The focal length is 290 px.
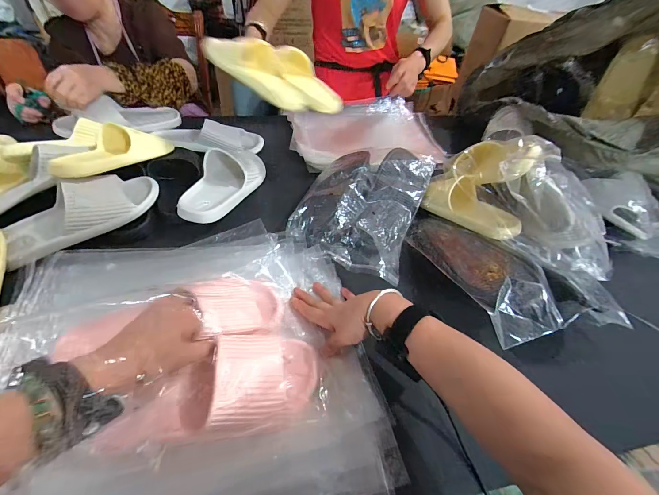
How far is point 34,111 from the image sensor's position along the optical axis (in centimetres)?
67.6

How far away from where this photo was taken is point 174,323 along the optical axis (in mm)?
318

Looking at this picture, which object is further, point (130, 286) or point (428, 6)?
point (428, 6)

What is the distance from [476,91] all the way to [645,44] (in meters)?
0.39

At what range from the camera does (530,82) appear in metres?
0.85

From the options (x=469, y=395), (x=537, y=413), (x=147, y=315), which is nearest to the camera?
(x=537, y=413)

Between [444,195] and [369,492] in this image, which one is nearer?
[369,492]

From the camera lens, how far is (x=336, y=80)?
898mm

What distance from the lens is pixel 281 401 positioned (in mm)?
335

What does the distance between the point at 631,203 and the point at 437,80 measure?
1.84 m

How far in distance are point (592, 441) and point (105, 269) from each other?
59.9 cm

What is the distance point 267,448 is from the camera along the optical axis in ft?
1.03

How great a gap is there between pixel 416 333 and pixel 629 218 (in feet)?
1.97

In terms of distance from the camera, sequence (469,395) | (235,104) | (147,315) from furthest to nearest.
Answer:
(235,104), (147,315), (469,395)

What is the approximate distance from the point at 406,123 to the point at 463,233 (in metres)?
0.51

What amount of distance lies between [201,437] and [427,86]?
2461 millimetres

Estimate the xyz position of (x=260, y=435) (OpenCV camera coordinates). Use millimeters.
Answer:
(-75, 204, 316)

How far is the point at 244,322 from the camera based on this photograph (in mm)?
374

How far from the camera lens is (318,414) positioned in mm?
340

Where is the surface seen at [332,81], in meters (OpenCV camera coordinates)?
(0.009, -0.515, 0.900)

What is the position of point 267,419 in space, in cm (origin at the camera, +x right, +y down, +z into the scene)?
(-6.9, 19.2, 32.3)

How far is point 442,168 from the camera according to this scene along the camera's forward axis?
2.147ft
